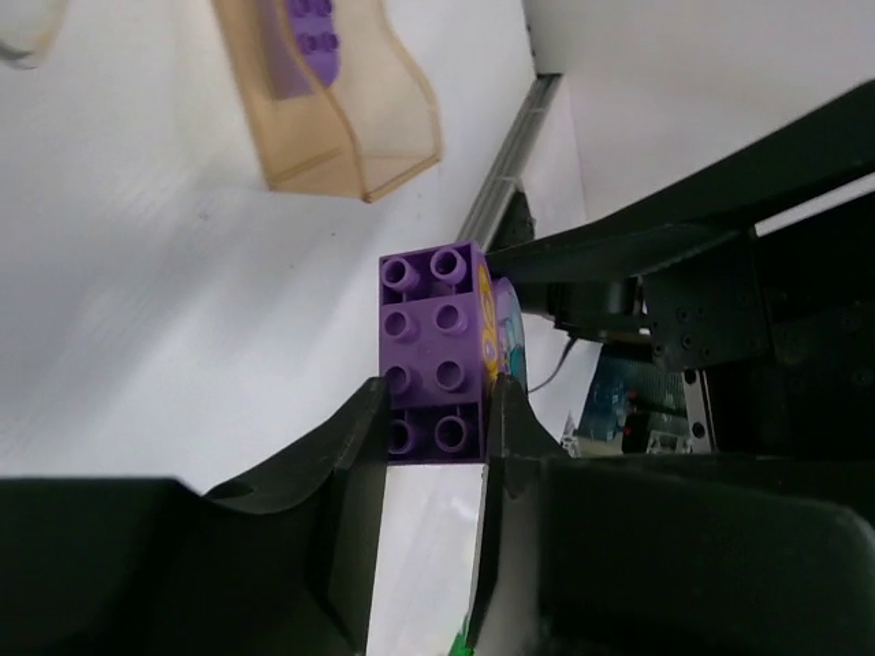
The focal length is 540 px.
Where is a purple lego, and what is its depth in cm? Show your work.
Position in the image: (320, 41)
Edges: (266, 50), (338, 39)
Apparent span = sqrt((338 - 266)**2 + (50 - 39)**2) = 73 px
Real span ~ 3.7 cm
Distance = focal length * real span / apparent span = 540 * 3.7 / 73 = 27.4 cm
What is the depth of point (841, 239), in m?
0.162
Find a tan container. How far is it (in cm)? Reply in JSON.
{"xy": [345, 123], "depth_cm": 23.4}
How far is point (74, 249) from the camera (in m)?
0.201
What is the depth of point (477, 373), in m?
0.145
